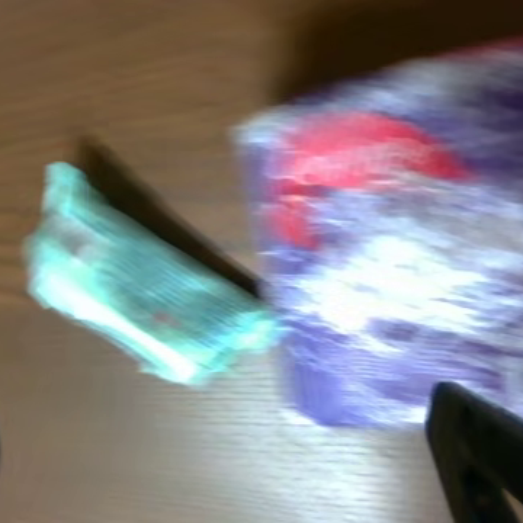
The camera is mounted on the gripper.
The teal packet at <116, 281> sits five inches from the gripper's fingertips.
